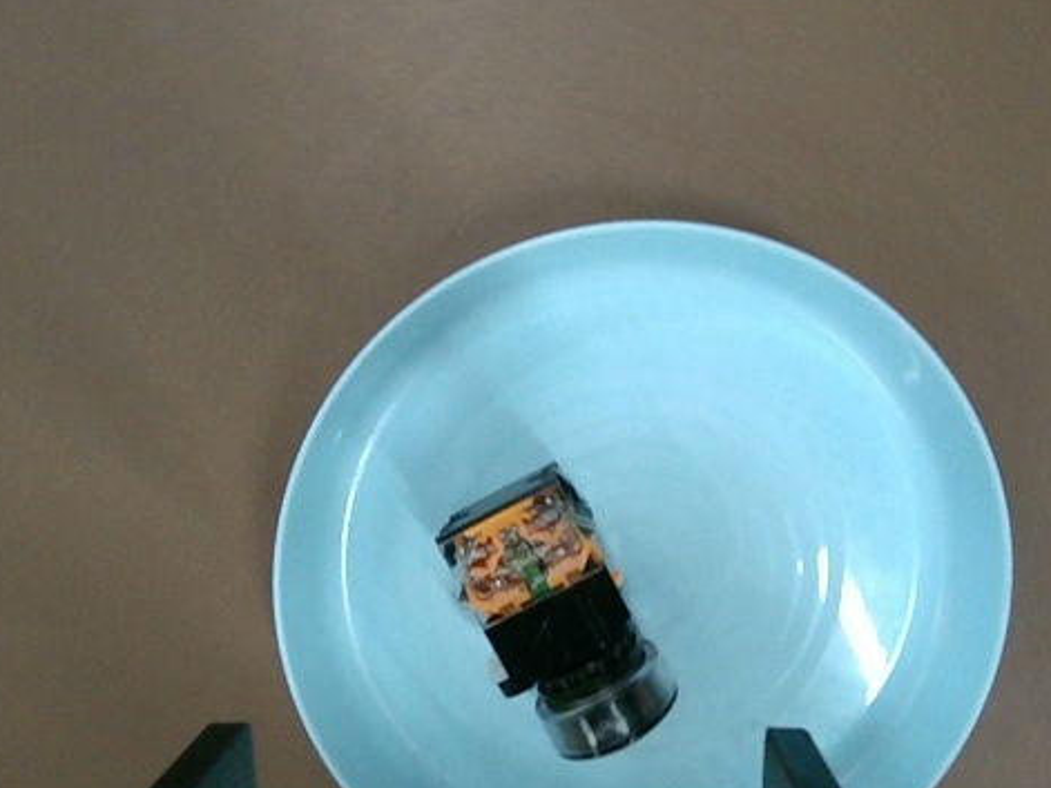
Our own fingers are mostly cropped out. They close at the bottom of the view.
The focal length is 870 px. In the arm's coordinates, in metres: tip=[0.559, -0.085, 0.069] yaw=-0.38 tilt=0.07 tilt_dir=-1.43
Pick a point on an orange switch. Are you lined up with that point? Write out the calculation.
Orange switch: pixel (550, 612)
Where the gripper would land: (513, 679)
Offset right in the image ≈ 0.009 m
Offset up in the image ≈ 0.017 m
Image right, in the arm's axes = (cos(yaw), sin(yaw)) = (cos(-0.38), sin(-0.38)) = (0.929, -0.371)
Image up, in the arm's axes = (-sin(yaw), cos(yaw)) = (0.371, 0.929)
Move = offset right * image right + offset up * image up = 0.009 * (0.929, -0.371) + 0.017 * (0.371, 0.929) = (0.015, 0.012) m
Target = tip + move = (0.559, -0.085) + (0.015, 0.012) = (0.574, -0.073) m
Length of the move = sqrt(0.015^2 + 0.012^2) = 0.019 m
Lined up (within 0.02 m)? 0.019 < 0.02, so yes
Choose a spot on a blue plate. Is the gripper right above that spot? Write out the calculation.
Blue plate: pixel (826, 463)
Where the gripper would land: (513, 679)
Offset right in the image ≈ 0.083 m
Offset up in the image ≈ 0.046 m
Image right, in the arm's axes = (cos(yaw), sin(yaw)) = (cos(-0.38), sin(-0.38)) = (0.929, -0.371)
Image up, in the arm's axes = (-sin(yaw), cos(yaw)) = (0.371, 0.929)
Move = offset right * image right + offset up * image up = 0.083 * (0.929, -0.371) + 0.046 * (0.371, 0.929) = (0.094, 0.012) m
Target = tip + move = (0.559, -0.085) + (0.094, 0.012) = (0.653, -0.073) m
Length of the move = sqrt(0.094^2 + 0.012^2) = 0.095 m
Lined up (within 0.02 m)? 0.095 >= 0.02, so no
